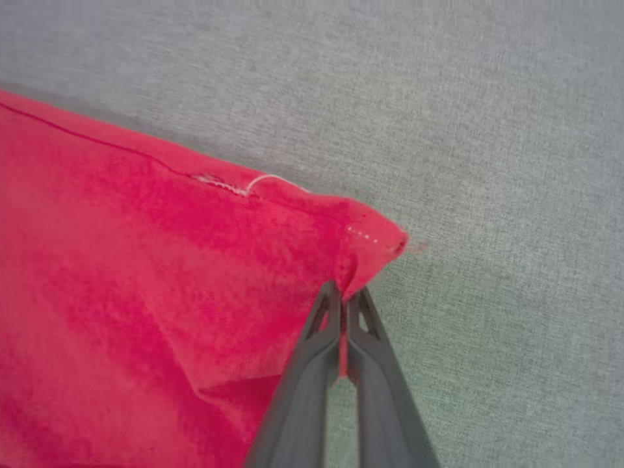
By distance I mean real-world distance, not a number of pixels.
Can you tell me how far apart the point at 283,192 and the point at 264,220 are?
15 mm

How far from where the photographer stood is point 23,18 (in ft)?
0.595

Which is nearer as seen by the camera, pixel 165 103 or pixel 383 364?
pixel 383 364

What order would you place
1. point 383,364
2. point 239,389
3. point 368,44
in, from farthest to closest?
point 368,44
point 239,389
point 383,364

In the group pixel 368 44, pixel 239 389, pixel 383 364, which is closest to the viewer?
pixel 383 364

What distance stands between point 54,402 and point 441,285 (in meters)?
0.172

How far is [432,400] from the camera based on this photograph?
0.134 m

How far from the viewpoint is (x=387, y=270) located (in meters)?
0.144

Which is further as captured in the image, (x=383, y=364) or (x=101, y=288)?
(x=101, y=288)

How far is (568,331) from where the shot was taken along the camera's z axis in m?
0.136

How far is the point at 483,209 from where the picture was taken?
0.149 meters

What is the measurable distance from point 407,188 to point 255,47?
0.110 metres

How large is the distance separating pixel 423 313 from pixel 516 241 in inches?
2.27

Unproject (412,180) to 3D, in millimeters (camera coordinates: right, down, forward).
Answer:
(49, -26, 153)

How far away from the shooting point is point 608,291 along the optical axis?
140 mm

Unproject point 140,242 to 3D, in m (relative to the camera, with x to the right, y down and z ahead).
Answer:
(-0.075, 0.004, 0.147)

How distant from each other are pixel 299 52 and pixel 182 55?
2.38 inches

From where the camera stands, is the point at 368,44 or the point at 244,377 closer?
the point at 244,377

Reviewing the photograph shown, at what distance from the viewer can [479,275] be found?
0.468ft

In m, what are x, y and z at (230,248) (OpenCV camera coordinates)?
(-0.035, 0.006, 0.143)

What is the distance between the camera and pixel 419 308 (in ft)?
0.463

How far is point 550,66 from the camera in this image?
0.169 m

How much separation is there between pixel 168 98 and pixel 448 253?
0.157 meters
